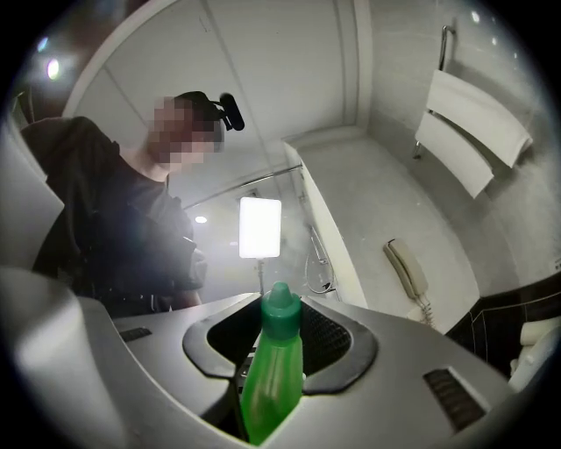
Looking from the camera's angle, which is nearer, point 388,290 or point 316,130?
point 388,290

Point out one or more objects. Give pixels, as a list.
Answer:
- bottle [273, 377]

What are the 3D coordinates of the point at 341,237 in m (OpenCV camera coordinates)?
(0.234, 0.044, 0.498)

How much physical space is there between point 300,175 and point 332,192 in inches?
18.57

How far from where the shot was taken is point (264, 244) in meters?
0.892

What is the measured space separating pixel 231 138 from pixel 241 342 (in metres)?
1.013

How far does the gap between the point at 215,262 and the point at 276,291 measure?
157.9 centimetres

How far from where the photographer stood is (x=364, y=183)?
0.588 meters

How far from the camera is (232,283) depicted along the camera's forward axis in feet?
4.082

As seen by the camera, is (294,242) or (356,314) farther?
(294,242)

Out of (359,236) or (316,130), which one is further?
(316,130)

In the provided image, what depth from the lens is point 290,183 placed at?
1189 mm

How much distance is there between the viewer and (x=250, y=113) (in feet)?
2.147

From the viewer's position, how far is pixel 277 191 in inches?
49.24

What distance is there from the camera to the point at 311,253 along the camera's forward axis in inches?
40.46

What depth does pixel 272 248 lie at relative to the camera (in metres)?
0.902

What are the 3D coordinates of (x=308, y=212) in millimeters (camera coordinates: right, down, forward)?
(234, -118, 1141)
